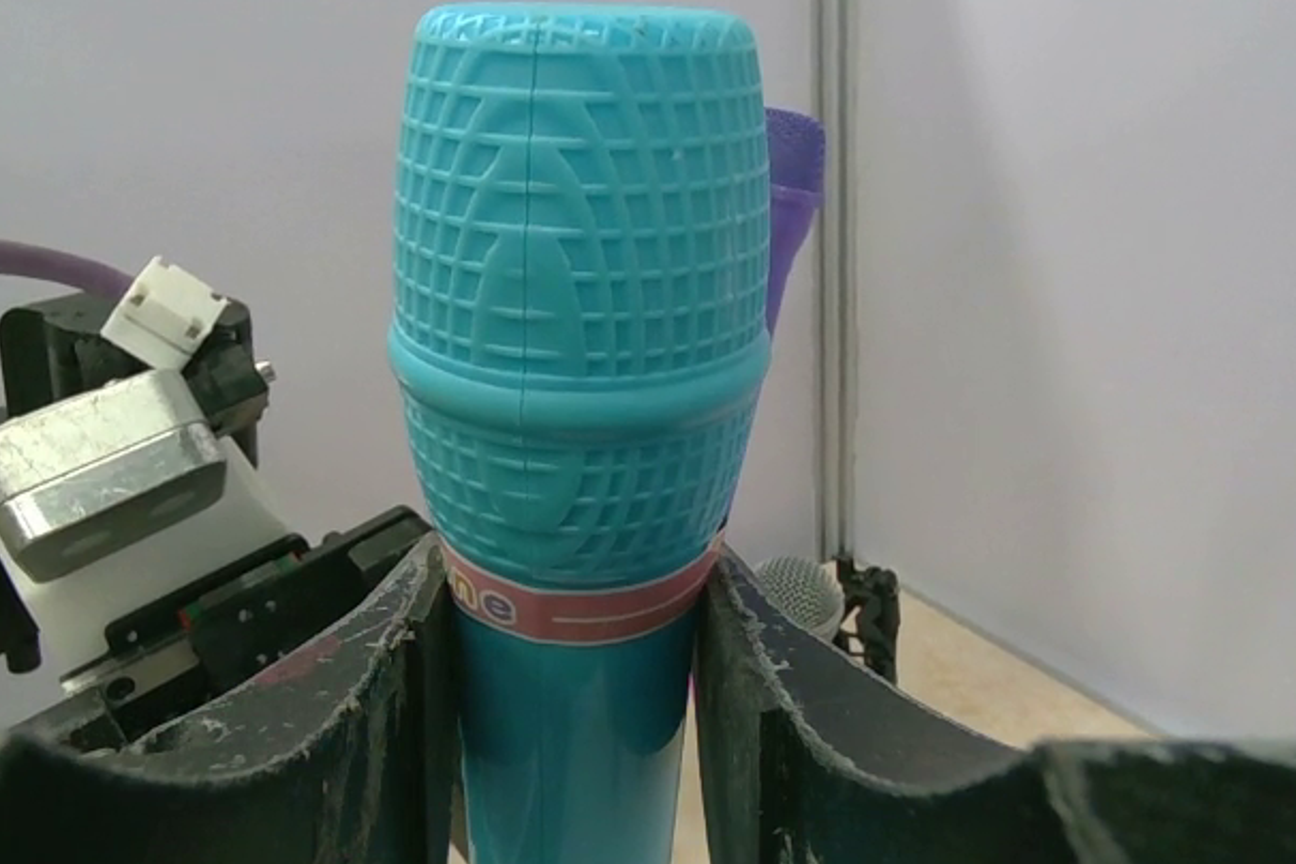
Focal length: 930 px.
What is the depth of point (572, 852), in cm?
12.6
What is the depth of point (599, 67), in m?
0.086
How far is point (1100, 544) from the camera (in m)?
0.720
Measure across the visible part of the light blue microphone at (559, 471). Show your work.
True size ≈ 3.8 cm
Edge pixels: (418, 471), (738, 471)
Size in pixels = 738 − 418 = 320 px
